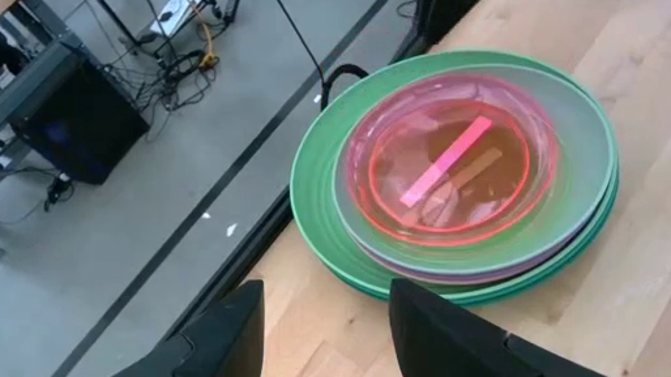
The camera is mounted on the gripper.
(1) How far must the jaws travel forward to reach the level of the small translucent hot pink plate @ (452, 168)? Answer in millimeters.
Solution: ~242 mm.
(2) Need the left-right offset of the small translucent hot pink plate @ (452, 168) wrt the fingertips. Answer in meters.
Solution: 0.124 m right.
